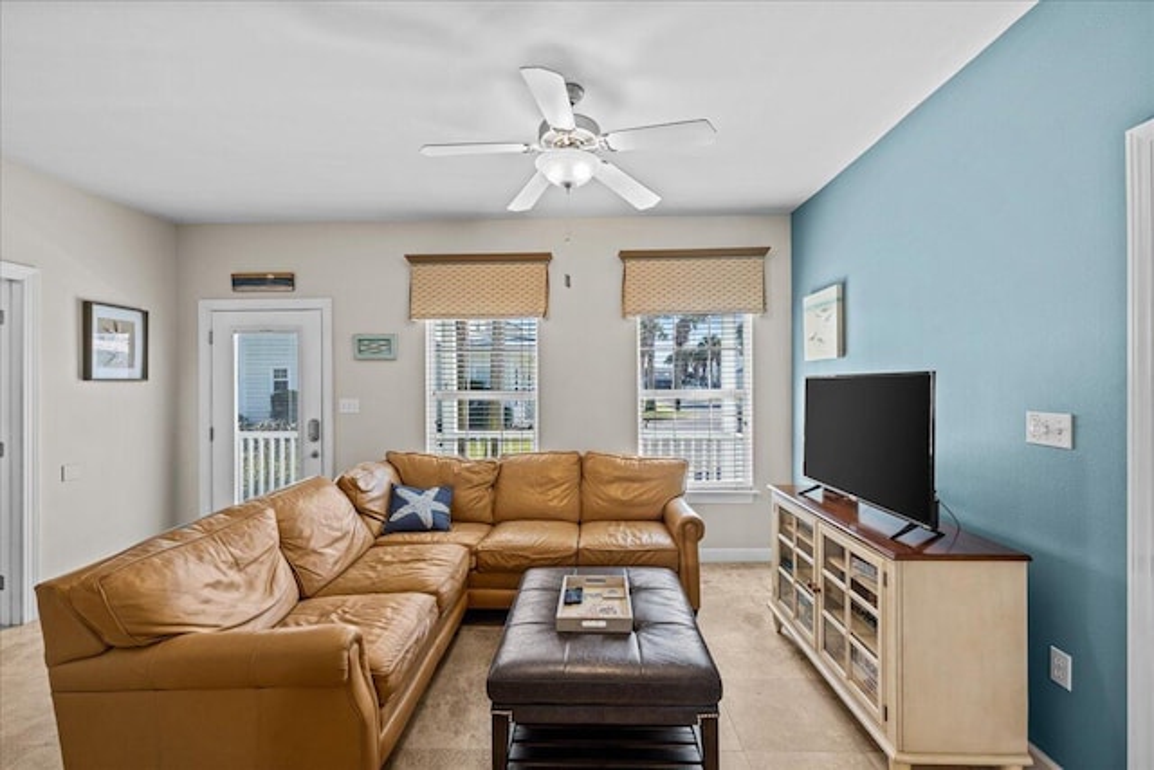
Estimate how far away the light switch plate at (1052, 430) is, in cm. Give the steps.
Edge pixels: (1025, 430), (1073, 430)
Physical size ≈ 16.1 cm
Size in the image = 1073 − 1025 = 48 px
Focal length ≈ 570 px
Depth = focal length × physical size / size in the image = 570 × 16.1 / 48 = 191.2 cm
